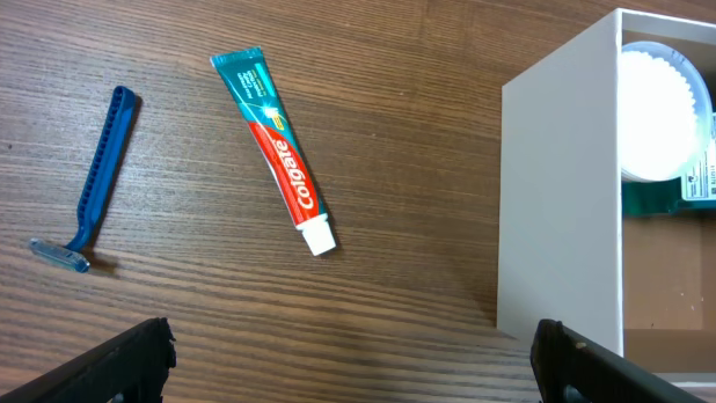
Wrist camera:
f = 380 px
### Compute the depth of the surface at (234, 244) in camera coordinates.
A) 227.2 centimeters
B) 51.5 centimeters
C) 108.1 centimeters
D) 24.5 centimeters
D) 24.5 centimeters

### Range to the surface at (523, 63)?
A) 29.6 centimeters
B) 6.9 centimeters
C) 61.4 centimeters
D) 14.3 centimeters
A) 29.6 centimeters

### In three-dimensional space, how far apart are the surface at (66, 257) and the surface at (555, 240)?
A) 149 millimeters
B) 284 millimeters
B) 284 millimeters

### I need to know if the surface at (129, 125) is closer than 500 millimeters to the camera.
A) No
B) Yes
B) Yes

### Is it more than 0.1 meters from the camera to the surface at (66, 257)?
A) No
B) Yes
B) Yes

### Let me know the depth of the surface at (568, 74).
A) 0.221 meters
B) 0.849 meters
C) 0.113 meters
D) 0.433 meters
A) 0.221 meters

